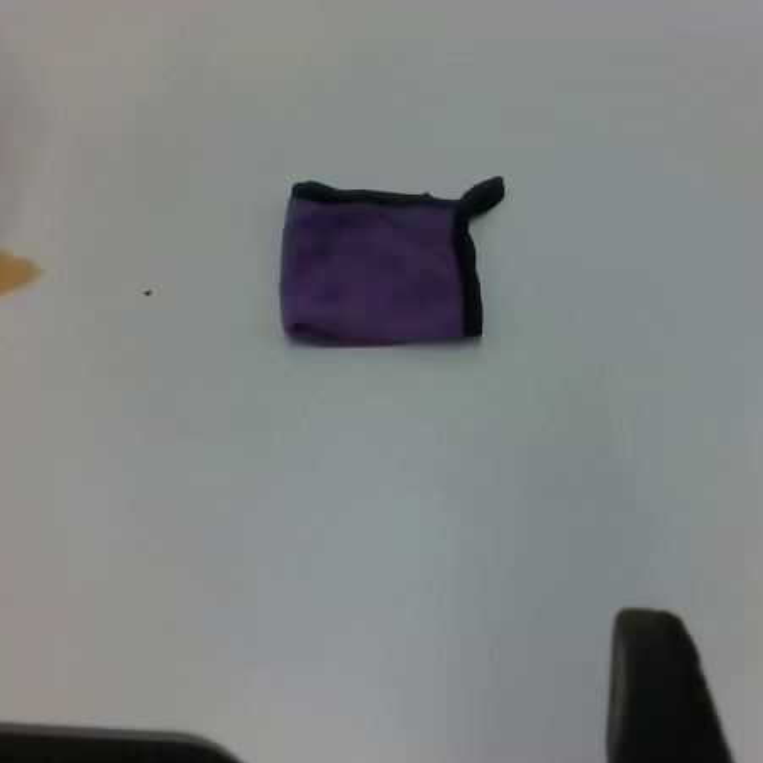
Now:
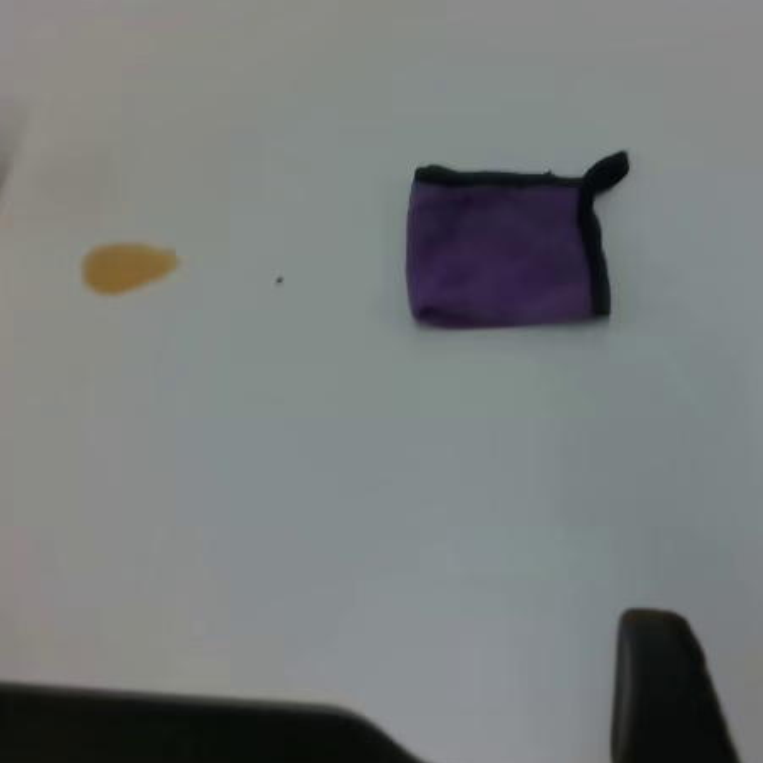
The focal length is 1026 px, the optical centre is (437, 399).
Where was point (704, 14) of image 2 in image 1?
[576, 50]
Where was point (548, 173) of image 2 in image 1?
[426, 194]
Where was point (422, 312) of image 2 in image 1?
[294, 328]
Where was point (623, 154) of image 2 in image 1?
[499, 180]
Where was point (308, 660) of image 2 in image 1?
[169, 681]
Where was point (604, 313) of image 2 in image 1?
[476, 333]
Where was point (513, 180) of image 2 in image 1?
[390, 200]
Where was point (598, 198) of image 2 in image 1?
[473, 221]
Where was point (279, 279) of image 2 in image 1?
[147, 292]
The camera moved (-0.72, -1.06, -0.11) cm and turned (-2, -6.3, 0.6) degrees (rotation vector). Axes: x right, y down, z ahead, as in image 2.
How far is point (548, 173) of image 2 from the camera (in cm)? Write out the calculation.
Match in image 1: (426, 194)
Lens distortion: small
Corrected for the turn = (426, 194) rotated by (2, 6.3, -0.6) degrees = (537, 155)
Disparity in y = 155 - 173 = -18 px
Pixels from centre = 155 - 399 = -244 px
Depth = (focal length * move down - pixels from centre * move ahead) / disparity = (1026 * (-1.06) - (-244) * (-0.11)) / (-18) = (-1087.56 - 26.84) / (-18) = -1114.4 / (-18) = 61.9 cm
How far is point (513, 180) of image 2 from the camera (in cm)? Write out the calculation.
Match in image 1: (390, 200)
Lens distortion: small
Corrected for the turn = (390, 200) rotated by (2, 6.3, -0.6) degrees = (501, 162)
Disparity in y = 162 - 180 = -18 px
Pixels from centre = 162 - 399 = -237 px
Depth = (focal length * move down - pixels from centre * move ahead) / disparity = (1026 * (-1.06) - (-237) * (-0.11)) / (-18) = (-1087.56 - 26.07) / (-18) = -1113.63 / (-18) = 61.9 cm
